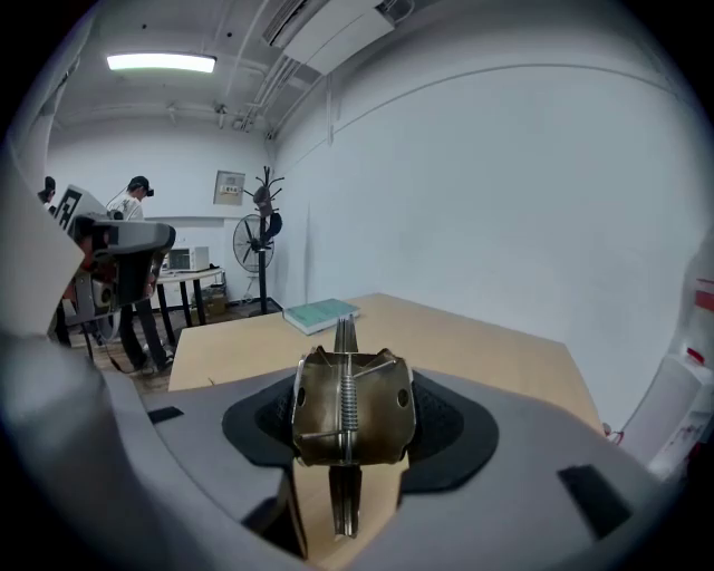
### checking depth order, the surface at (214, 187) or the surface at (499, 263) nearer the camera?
surface at (499, 263)

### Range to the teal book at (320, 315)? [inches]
22.9

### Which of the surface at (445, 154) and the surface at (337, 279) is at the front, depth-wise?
surface at (445, 154)

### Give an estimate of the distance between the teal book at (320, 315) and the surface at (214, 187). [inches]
126.5

